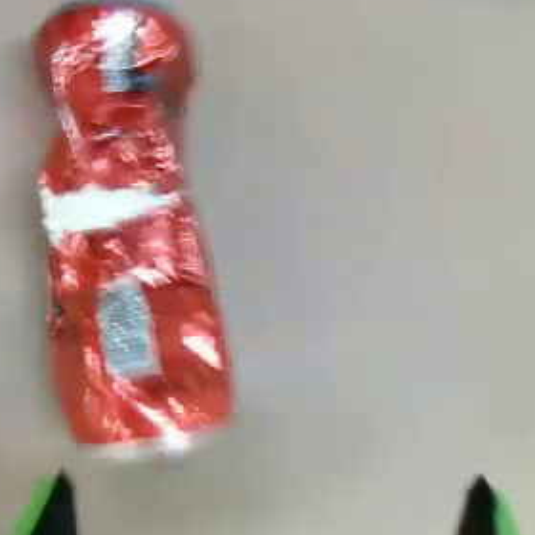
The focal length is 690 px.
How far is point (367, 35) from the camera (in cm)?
26.1
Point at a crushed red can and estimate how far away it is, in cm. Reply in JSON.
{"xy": [134, 320], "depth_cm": 18.8}
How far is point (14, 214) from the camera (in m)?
0.223
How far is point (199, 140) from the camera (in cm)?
24.1
